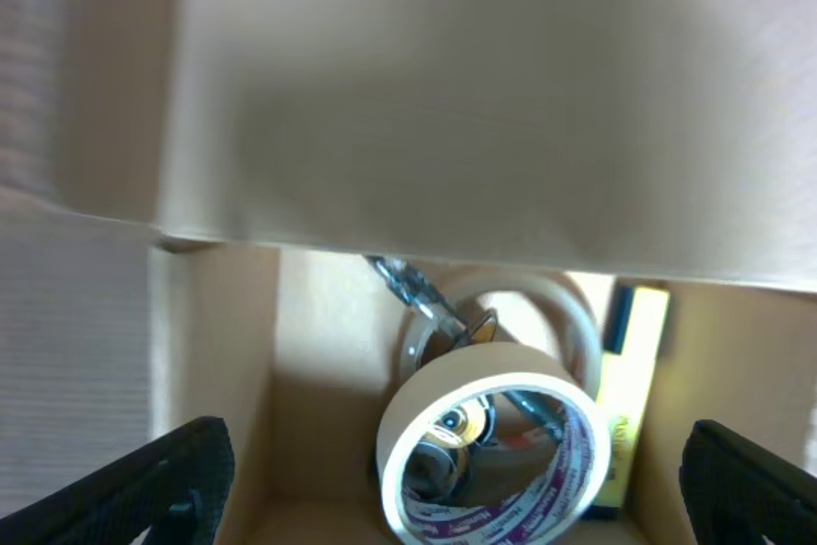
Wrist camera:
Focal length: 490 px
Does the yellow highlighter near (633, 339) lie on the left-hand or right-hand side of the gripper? right
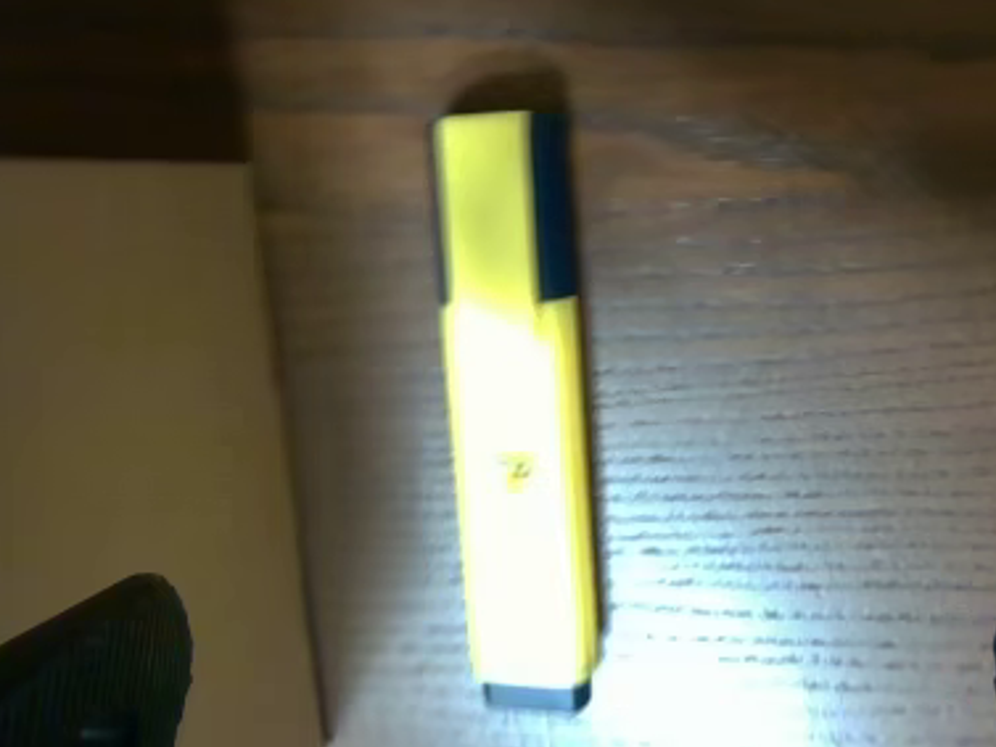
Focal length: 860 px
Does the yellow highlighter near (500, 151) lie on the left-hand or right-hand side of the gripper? left
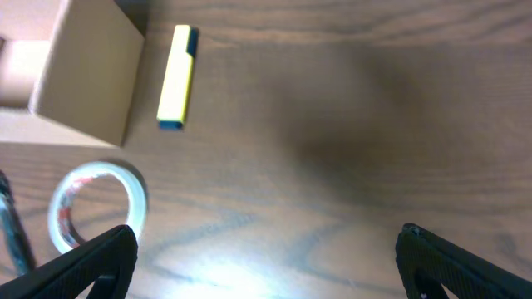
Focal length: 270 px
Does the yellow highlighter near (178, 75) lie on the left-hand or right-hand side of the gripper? left
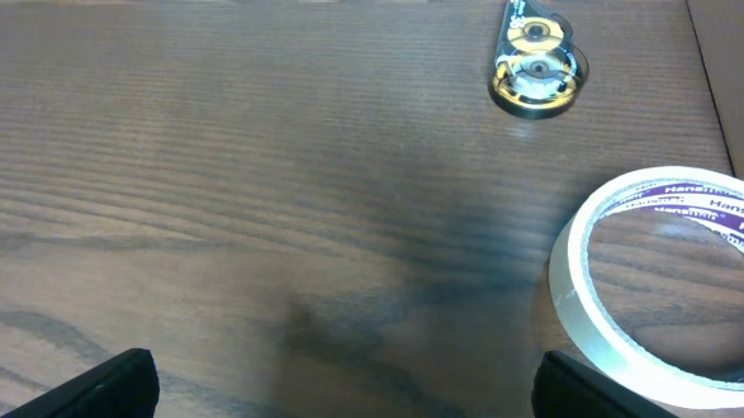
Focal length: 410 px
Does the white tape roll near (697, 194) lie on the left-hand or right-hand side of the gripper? right
